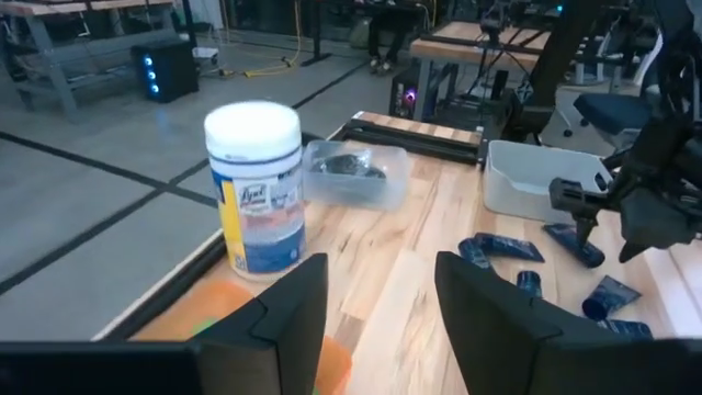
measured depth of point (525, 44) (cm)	191
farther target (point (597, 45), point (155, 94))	point (155, 94)
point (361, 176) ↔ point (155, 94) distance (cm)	374
